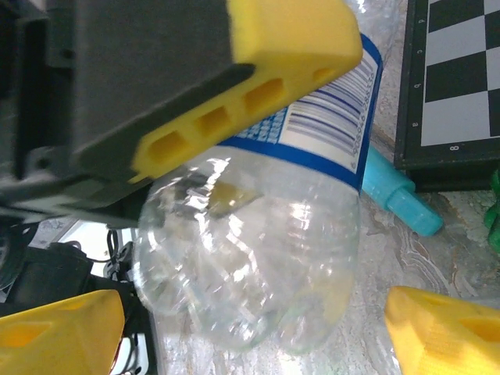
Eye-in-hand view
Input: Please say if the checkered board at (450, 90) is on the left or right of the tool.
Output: right
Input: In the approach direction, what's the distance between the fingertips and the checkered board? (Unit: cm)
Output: about 17.1 centimeters
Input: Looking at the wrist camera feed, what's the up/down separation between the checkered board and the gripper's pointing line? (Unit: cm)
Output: up by 4.1 centimeters
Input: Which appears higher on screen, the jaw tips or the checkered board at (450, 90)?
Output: the checkered board at (450, 90)
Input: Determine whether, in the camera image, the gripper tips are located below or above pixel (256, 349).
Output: above
